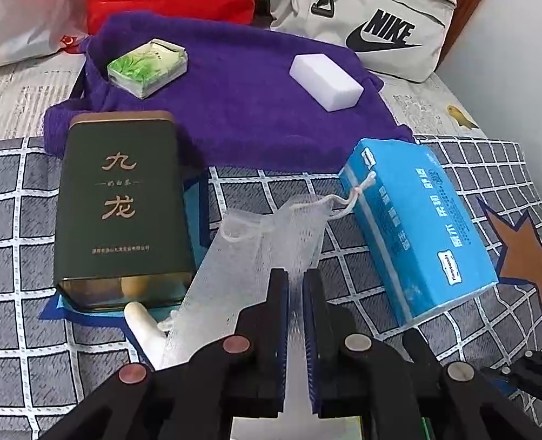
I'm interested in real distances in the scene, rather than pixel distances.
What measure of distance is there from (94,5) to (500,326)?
0.579 meters

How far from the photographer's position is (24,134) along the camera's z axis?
24.0 centimetres

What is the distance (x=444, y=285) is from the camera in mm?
210

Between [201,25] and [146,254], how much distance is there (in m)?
0.319

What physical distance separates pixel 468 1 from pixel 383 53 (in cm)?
37.1

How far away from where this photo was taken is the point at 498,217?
36.8 centimetres

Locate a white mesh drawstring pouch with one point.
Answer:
(265,246)

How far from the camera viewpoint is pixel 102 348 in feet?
0.596

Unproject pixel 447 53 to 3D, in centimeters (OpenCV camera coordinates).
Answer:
(42.4, -40.0, 64.8)

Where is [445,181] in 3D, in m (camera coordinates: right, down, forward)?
(0.157, -0.033, 0.269)

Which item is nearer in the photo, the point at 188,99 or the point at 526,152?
the point at 188,99

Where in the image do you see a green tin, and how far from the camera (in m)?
(116, 203), 0.170 m

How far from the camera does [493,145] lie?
435mm

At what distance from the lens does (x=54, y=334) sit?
6.71 inches

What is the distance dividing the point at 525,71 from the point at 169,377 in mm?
767

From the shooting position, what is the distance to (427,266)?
0.709 ft

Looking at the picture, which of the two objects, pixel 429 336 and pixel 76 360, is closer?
pixel 76 360

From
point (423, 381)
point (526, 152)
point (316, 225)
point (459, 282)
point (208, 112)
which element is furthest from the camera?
point (526, 152)

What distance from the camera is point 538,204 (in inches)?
16.67
